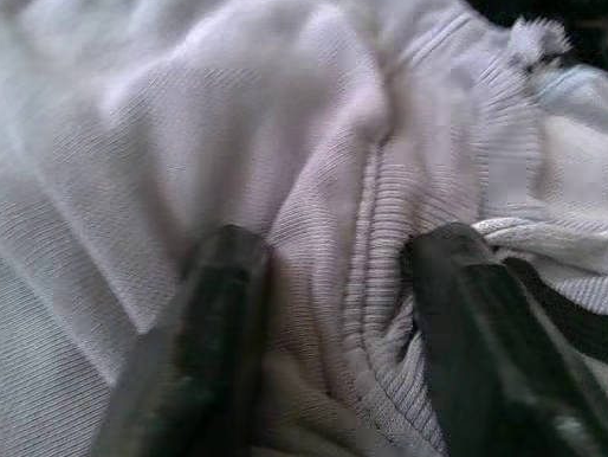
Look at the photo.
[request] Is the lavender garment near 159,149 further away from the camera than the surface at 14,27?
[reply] No
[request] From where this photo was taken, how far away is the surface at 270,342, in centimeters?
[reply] Measured from the camera, the surface at 270,342 is 8.9 cm away.
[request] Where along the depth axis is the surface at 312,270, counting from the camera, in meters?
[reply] The estimated depth of the surface at 312,270 from the camera is 0.093 m.
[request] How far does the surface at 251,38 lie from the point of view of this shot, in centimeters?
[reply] The distance from the camera to the surface at 251,38 is 10.8 cm.
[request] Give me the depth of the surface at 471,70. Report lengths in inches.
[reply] Relative to the camera, the surface at 471,70 sits at a depth of 5.3 in.
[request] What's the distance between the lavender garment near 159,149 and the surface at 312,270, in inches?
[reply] From the lavender garment near 159,149 to the surface at 312,270 it is 1.5 in.
